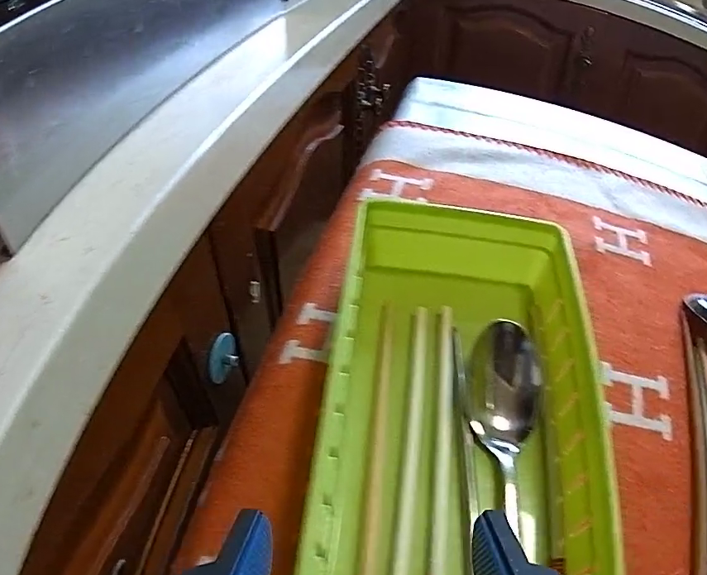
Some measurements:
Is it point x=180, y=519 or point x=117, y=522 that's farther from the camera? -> point x=180, y=519
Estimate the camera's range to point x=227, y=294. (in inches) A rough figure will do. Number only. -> 14
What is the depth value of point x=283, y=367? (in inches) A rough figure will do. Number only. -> 10
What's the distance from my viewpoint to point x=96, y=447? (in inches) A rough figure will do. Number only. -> 8
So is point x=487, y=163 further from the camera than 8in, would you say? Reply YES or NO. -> YES.
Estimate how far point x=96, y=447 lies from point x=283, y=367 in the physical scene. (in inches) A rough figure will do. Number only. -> 4
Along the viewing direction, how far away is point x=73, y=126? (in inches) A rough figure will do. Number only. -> 8
